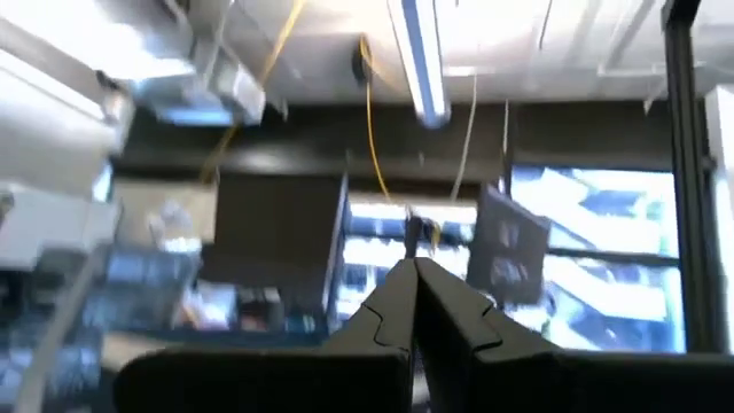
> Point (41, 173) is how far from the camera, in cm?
301.1 centimetres or so.
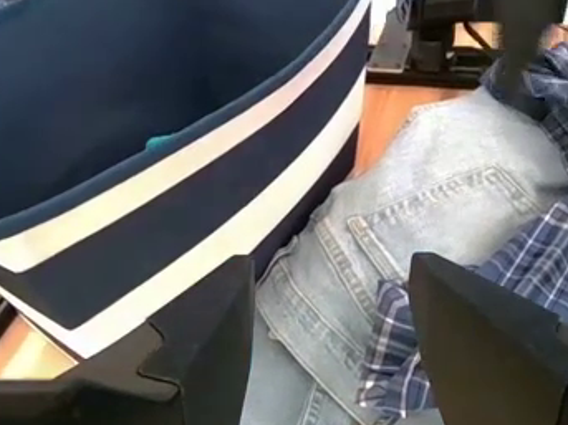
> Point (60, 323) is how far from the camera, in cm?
33.5 centimetres or so.
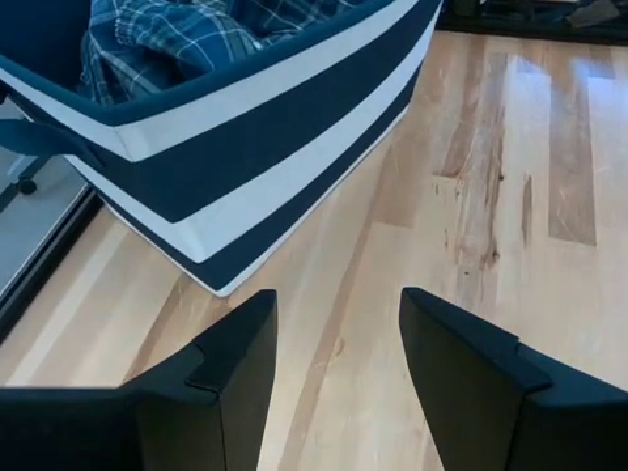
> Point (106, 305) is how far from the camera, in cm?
44.8 centimetres or so.
